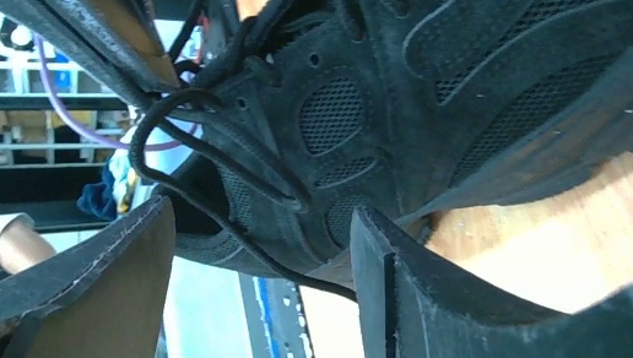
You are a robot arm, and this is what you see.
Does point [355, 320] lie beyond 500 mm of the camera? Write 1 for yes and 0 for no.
0
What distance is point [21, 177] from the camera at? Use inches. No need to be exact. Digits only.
185
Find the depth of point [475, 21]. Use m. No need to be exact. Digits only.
0.13
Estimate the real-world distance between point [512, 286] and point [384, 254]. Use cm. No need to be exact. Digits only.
12
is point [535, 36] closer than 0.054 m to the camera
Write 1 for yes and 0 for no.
0
